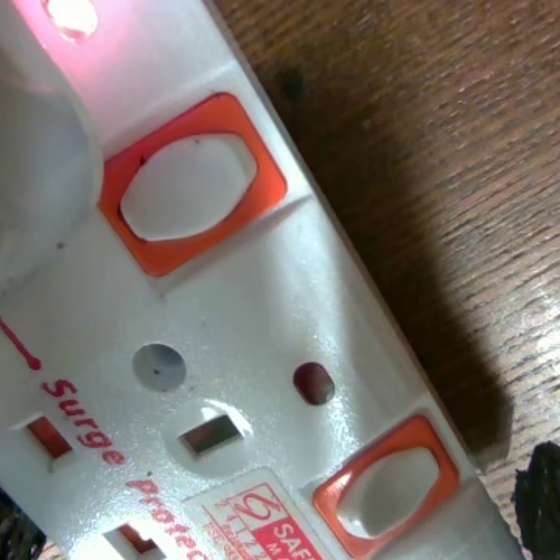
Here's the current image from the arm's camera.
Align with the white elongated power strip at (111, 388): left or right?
left

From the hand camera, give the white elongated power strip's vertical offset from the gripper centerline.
3 centimetres up

